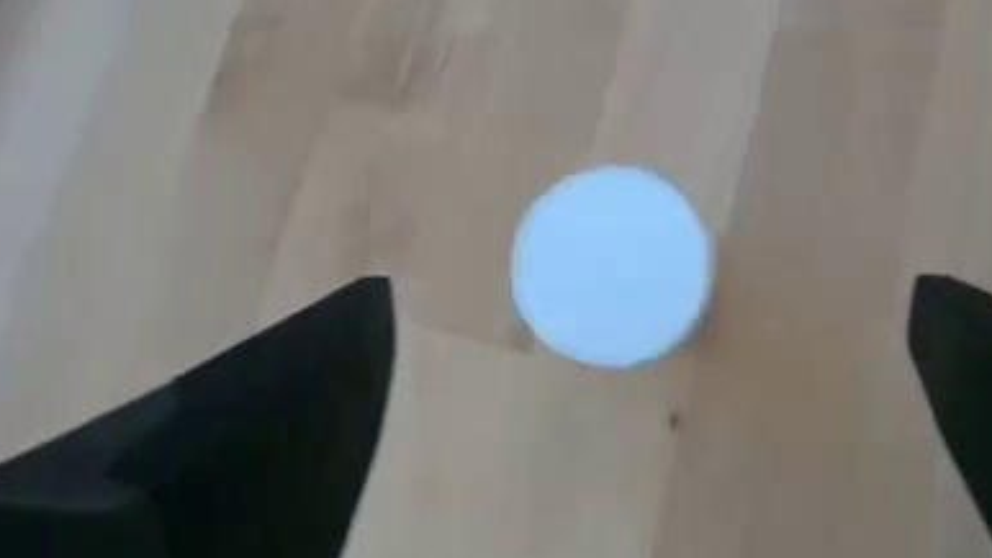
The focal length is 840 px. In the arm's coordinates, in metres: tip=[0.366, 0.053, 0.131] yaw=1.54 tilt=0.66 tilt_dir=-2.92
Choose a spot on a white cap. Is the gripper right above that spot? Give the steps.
White cap: pixel (612, 266)
Going straight down, the gripper lands at: (709, 370)
Error right in the picture ≈ -0.017 m
Error up in the picture ≈ 0.019 m
Picture right, in the arm's axes = (cos(yaw), sin(yaw)) = (cos(1.54), sin(1.54)) = (0.031, 1.000)
Picture up, in the arm's axes = (-sin(yaw), cos(yaw)) = (-1.000, 0.031)
Move = error right * picture right + error up * picture up = -0.017 * (0.031, 1.000) + 0.019 * (-1.000, 0.031) = (-0.020, -0.016) m
Goal = tip + move = (0.366, 0.053) + (-0.020, -0.016) = (0.346, 0.037) m
Distance to move = sqrt((-0.020)^2 + (-0.016)^2) = 0.026 m
Lined up (within 0.02 m)? 0.026 >= 0.02, so no
